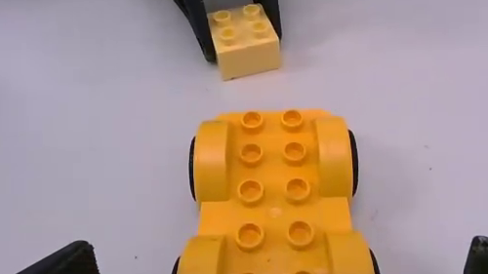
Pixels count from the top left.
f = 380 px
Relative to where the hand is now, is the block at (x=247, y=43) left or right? left
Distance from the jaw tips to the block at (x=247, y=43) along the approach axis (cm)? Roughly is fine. 12
